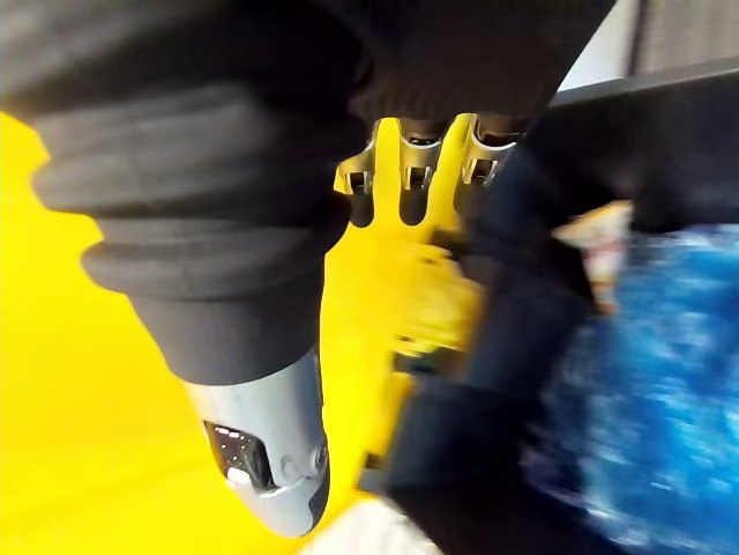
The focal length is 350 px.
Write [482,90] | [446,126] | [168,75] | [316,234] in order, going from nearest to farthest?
1. [168,75]
2. [316,234]
3. [482,90]
4. [446,126]

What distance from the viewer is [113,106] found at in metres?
0.044

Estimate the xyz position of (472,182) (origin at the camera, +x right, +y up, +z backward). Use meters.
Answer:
(0.049, 0.047, -0.153)

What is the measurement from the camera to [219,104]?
44 mm

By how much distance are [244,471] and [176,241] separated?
5.6cm

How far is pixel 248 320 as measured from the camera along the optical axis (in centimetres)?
6.5

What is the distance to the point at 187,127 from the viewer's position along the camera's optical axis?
0.045 meters

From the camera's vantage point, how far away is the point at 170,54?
40 millimetres

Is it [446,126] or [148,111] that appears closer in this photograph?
[148,111]

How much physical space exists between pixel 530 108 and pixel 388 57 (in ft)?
0.173

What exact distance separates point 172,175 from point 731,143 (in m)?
0.350

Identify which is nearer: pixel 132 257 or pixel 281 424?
pixel 132 257

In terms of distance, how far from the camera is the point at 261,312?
0.213ft

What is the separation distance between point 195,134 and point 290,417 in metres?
0.059

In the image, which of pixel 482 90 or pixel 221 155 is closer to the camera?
pixel 221 155

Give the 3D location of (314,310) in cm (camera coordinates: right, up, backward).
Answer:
(-1.0, -0.4, -7.4)

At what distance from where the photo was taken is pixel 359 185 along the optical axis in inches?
5.92

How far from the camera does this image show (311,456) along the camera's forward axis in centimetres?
8.5

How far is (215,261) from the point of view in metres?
0.057

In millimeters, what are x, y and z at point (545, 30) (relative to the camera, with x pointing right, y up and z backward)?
(35, 49, -65)

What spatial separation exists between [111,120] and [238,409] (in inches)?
2.20

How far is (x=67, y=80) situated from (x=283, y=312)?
1.76 inches

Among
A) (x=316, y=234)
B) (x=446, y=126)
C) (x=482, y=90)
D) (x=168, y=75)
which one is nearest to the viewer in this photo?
(x=168, y=75)
